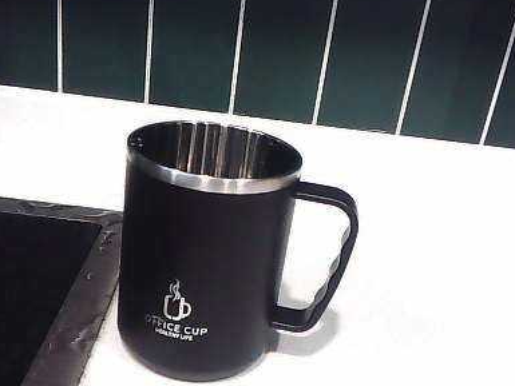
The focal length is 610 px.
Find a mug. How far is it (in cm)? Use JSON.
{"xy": [213, 188], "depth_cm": 25.4}
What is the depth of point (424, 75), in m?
0.54
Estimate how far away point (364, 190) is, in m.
0.57
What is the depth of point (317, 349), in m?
0.34
